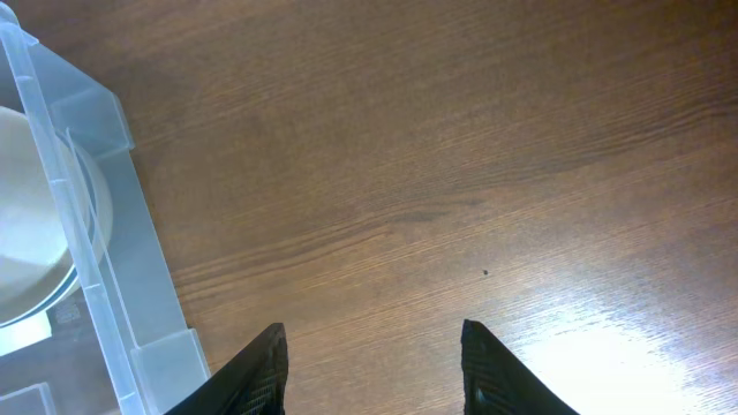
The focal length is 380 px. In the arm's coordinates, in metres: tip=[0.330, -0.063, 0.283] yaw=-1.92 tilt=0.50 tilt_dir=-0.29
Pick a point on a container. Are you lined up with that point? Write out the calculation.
Container: at (140, 362)
Spot straight below the gripper: (376, 261)
Error right in the picture: about -0.182 m
Error up in the picture: about -0.071 m
Picture right, in the arm's axes = (cos(yaw), sin(yaw)) = (cos(-1.92), sin(-1.92)) = (-0.342, -0.940)
Picture up, in the arm's axes = (-sin(yaw), cos(yaw)) = (0.940, -0.342)
Move = error right * picture right + error up * picture up = -0.182 * (-0.342, -0.940) + (-0.071) * (0.940, -0.342) = (-0.004, 0.195) m
Goal = tip + move = (0.330, -0.063) + (-0.004, 0.195) = (0.326, 0.132) m
Distance to move = sqrt((-0.004)^2 + 0.195^2) = 0.195 m
Lined up (within 0.02 m)? 0.195 >= 0.02, so no
